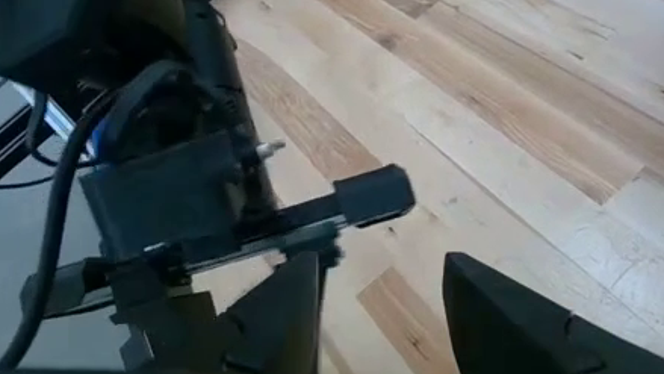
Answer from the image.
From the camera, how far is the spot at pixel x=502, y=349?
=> 3.0 in.
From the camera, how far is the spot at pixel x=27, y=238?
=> 86.1 in.
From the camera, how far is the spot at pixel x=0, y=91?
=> 116.1 in.
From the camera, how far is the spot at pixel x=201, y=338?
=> 2.6 in.
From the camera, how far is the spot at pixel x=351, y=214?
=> 8.1 in.
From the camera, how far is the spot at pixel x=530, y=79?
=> 16.5 in.
